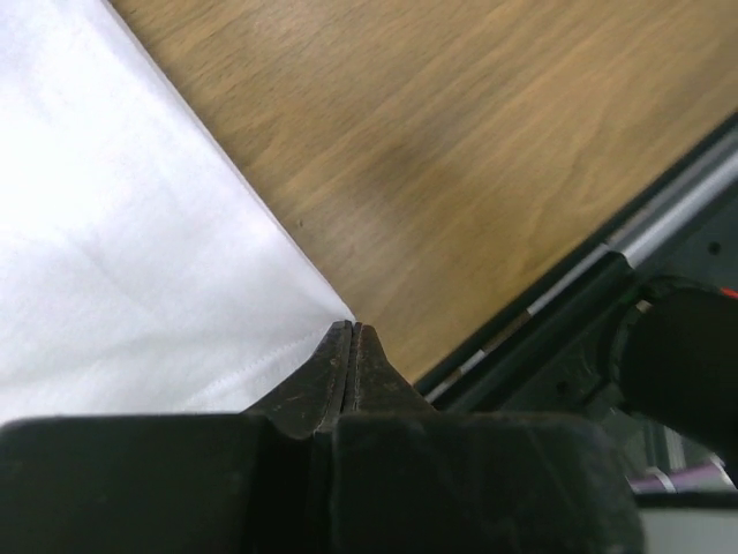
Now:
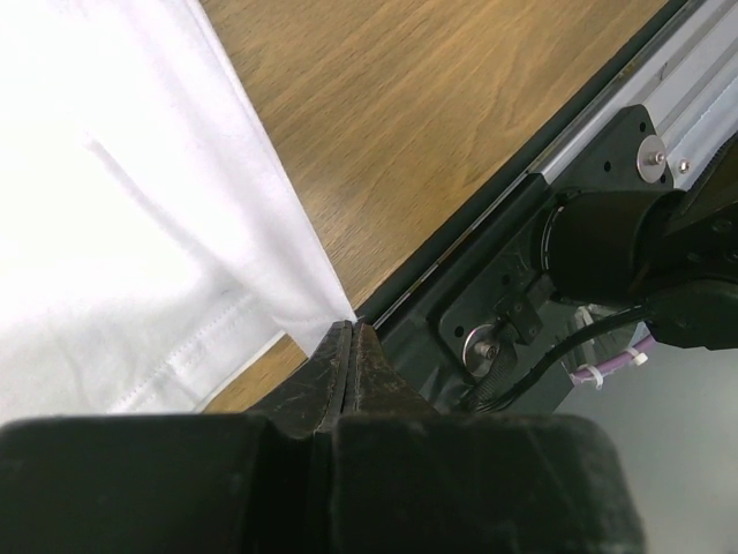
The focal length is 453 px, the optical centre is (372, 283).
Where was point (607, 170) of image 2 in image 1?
[713, 253]
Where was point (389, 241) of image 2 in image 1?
[419, 342]
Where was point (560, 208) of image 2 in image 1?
[643, 304]
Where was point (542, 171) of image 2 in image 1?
[626, 251]
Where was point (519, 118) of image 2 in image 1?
[601, 190]
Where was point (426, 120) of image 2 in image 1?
[477, 199]
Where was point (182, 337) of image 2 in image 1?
hidden
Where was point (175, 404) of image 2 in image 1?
hidden
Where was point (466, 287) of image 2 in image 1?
[511, 396]
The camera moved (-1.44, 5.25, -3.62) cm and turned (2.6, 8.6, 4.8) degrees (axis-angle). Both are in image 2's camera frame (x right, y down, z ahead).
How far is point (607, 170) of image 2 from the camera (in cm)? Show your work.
Same point in image 1: (713, 253)
Lens distortion: small
Corrected for the turn = (713, 253) rotated by (-2.6, -8.6, -4.8) degrees = (613, 252)
Disparity in y = 252 - 170 = 82 px
Pixels from centre = 252 - 283 = -31 px
Depth = (focal length · move down - pixels from centre · move ahead) / disparity = (453 · 5.25 - (-31) · (-3.62)) / 82 = (2378.25 - 112.22) / 82 = 2266.03 / 82 = 27.6 cm
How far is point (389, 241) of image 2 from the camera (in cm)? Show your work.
Same point in image 1: (419, 342)
Lens distortion: small
Corrected for the turn = (419, 342) rotated by (-2.6, -8.6, -4.8) degrees = (357, 361)
Disparity in y = 361 - 241 = 120 px
Pixels from centre = 361 - 283 = 78 px
Depth = (focal length · move down - pixels from centre · move ahead) / disparity = (453 · 5.25 - 78 · (-3.62)) / 120 = (2378.25 - (-282.36)) / 120 = 2660.61 / 120 = 22.2 cm
